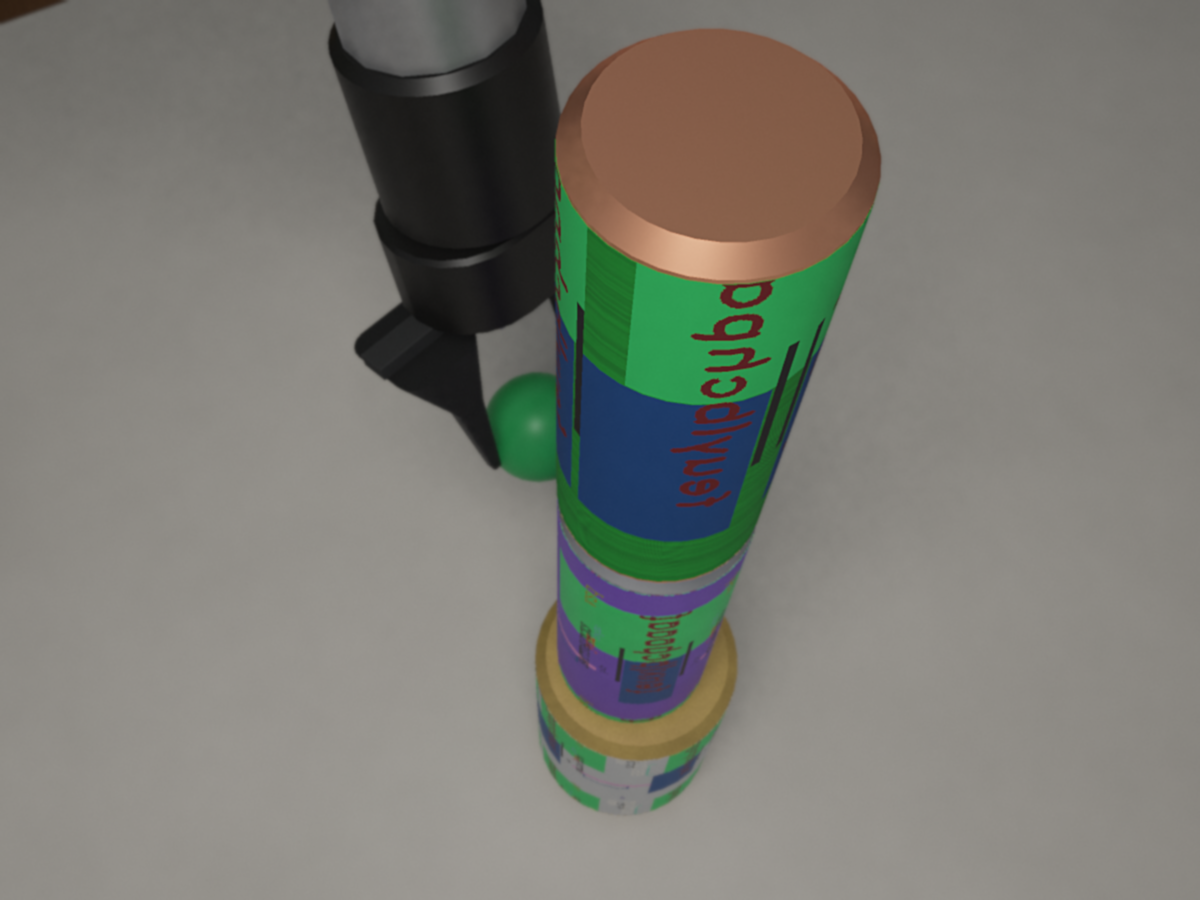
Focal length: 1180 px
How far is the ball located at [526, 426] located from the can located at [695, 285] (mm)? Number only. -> 259
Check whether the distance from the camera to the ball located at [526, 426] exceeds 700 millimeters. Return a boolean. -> False
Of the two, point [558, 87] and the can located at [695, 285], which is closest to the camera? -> can located at [695, 285]
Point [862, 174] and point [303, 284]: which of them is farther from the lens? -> point [303, 284]
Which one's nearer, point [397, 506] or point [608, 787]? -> point [608, 787]
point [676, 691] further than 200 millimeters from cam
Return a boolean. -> True
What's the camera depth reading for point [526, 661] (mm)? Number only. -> 536
